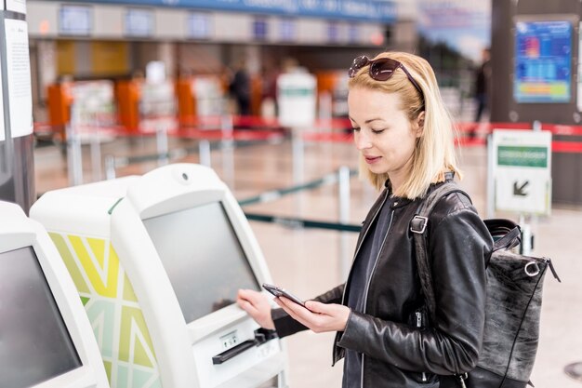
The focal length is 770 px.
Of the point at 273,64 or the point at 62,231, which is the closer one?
the point at 62,231

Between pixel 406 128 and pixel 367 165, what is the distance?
0.57 feet

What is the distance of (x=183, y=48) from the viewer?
20453 mm

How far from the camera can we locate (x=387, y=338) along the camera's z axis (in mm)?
1788

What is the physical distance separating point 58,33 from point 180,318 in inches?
468

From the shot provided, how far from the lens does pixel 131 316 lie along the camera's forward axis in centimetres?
210

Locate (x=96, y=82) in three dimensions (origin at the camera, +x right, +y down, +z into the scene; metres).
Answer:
(-4.06, -2.32, 16.06)

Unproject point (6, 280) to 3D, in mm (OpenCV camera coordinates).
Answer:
(-658, 200, 1780)

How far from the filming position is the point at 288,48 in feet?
82.3

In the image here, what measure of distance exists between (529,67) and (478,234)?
7.28m

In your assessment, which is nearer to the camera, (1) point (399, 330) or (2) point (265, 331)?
(1) point (399, 330)

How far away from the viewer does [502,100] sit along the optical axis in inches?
356

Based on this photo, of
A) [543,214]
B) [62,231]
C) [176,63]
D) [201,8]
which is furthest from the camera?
[176,63]

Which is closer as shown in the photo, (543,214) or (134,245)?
(134,245)

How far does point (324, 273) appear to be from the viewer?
6.55 meters

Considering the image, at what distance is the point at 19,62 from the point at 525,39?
6.97 metres

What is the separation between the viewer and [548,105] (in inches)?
340

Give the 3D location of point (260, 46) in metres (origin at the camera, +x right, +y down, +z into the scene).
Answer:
(-0.93, -4.53, 23.62)

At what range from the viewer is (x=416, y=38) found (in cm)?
2522

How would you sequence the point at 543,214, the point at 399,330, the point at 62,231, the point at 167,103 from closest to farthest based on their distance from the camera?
1. the point at 399,330
2. the point at 62,231
3. the point at 543,214
4. the point at 167,103

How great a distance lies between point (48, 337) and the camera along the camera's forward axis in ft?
5.97

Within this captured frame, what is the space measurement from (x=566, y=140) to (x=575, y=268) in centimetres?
269

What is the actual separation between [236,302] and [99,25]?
40.4 ft
